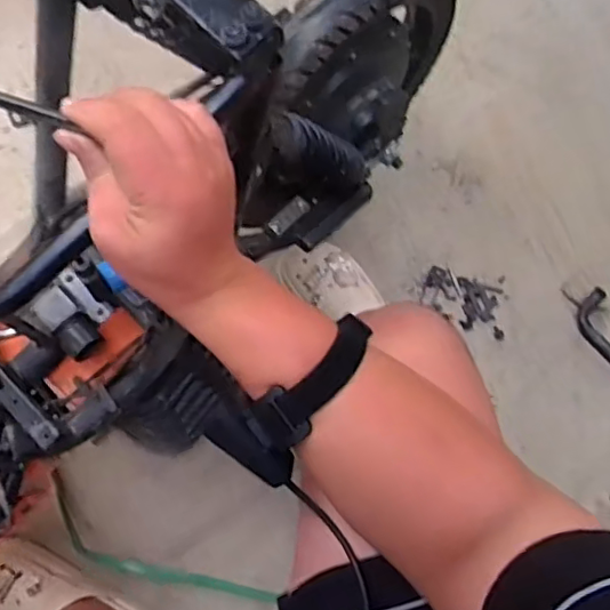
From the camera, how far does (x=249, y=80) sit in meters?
0.414

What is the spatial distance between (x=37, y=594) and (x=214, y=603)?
0.766 feet

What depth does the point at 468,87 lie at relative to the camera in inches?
43.80

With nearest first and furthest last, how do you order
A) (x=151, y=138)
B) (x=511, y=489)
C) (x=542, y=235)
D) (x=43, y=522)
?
1. (x=151, y=138)
2. (x=511, y=489)
3. (x=43, y=522)
4. (x=542, y=235)

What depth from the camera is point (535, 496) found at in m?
0.379

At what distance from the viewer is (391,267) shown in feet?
3.425

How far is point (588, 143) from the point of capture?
112.5 cm

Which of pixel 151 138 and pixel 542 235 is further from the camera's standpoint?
pixel 542 235

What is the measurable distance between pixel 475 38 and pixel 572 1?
240 mm

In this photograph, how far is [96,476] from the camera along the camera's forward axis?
98.4cm

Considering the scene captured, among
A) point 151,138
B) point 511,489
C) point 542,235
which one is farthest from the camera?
point 542,235

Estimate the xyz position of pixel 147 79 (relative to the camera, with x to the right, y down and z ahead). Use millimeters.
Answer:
(-267, -383, 1148)

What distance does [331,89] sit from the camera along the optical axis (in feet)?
2.428

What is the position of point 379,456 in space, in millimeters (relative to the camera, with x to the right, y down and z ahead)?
(44, 89, 399)

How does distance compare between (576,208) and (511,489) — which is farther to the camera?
(576,208)

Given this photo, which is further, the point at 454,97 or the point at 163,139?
the point at 454,97

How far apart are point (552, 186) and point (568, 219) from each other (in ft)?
0.188

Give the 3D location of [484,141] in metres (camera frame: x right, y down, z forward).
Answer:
(0.290, -0.264, 1.101)

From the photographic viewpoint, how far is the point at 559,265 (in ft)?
3.443

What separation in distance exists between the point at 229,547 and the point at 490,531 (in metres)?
0.675

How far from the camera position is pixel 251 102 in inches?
17.21

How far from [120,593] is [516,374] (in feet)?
2.110

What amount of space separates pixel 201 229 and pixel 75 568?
72.2 cm
